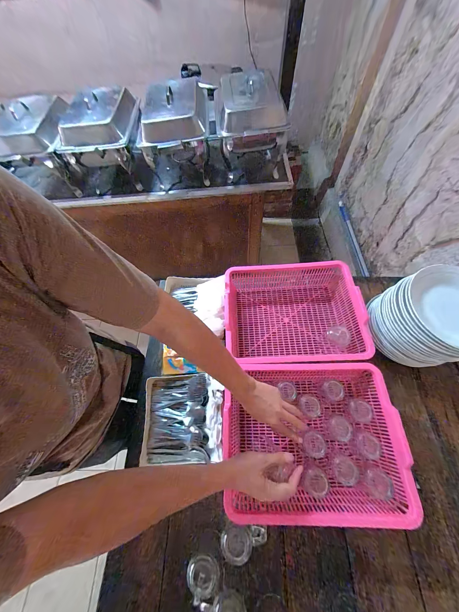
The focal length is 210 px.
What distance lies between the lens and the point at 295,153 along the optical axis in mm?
1399

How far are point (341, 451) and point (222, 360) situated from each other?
1.188 feet

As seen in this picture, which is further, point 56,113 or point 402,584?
point 56,113

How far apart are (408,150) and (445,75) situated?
0.248m

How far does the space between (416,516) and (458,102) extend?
1.344 meters

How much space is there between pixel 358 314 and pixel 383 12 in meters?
1.890

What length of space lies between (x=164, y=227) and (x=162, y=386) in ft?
2.603

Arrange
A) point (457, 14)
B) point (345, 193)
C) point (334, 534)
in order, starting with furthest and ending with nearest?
point (345, 193) > point (457, 14) > point (334, 534)

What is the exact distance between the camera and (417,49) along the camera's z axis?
975mm

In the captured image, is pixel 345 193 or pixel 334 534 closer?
pixel 334 534

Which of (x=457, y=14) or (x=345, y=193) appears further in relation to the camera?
(x=345, y=193)

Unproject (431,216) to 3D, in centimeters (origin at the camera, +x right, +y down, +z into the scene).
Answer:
(89.1, -39.5, 92.8)

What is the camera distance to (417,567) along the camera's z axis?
0.461 m

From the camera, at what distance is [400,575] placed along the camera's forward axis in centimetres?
45.2

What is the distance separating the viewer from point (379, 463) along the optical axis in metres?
0.452

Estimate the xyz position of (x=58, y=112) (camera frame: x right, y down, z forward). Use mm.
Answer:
(-706, -798, 868)

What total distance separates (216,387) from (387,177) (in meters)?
1.452

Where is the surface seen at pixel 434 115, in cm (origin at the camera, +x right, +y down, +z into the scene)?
(88.5, -82.6, 90.8)

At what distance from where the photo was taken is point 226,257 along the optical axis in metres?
1.178

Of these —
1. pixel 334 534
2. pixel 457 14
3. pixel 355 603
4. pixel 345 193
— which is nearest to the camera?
pixel 355 603

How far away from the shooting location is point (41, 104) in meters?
0.866

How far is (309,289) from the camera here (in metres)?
0.731

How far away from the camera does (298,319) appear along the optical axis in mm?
690
